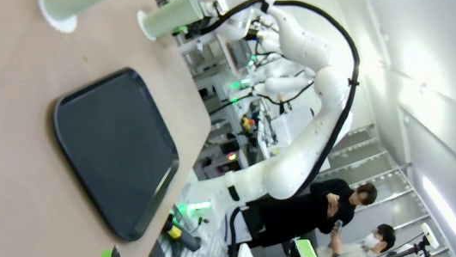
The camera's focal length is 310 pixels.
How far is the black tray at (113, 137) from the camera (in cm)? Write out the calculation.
Actual size ≈ 26.5 cm
Edge pixels: (87, 85), (153, 216)
Apparent size = √((153 - 87)² + (216 - 85)²) = 147 px
Depth = focal length × actual size / apparent size = 310 × 26.5 / 147 = 55.9 cm
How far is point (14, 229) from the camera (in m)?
0.32
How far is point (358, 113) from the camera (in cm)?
477.9
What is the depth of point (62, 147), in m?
0.42
